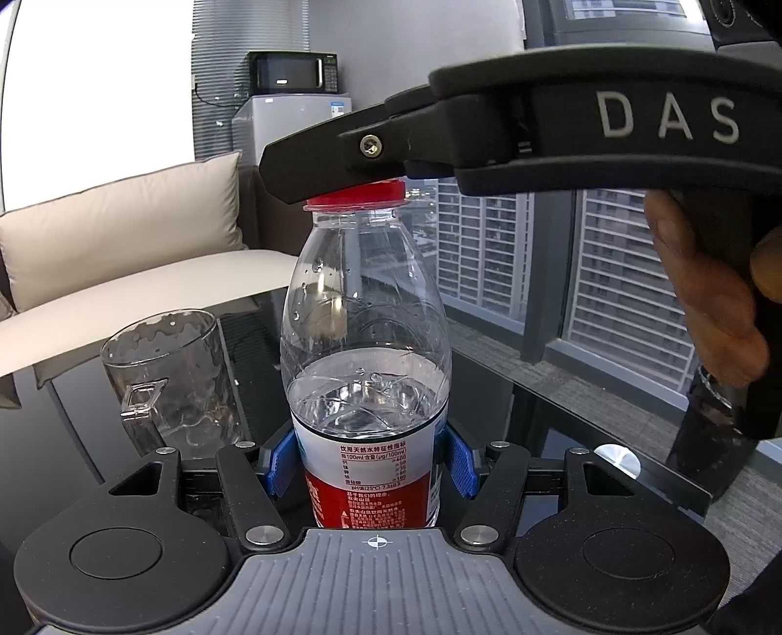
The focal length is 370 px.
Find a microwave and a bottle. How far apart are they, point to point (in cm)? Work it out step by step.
Microwave: at (264, 71), depth ~ 120.5 cm
Bottle: at (365, 349), depth ~ 11.0 cm
Difference across the image ~ 125.2 cm
Depth difference = 120.5 - 11.0 = 109.5 cm
Distance = sqrt(difference across the image**2 + depth difference**2) = sqrt(125.2**2 + 109.5**2) = 166.3 cm
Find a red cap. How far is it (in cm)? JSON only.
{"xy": [379, 195], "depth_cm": 10.1}
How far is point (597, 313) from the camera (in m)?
1.019
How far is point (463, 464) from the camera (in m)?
0.111
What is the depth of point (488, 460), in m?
0.106
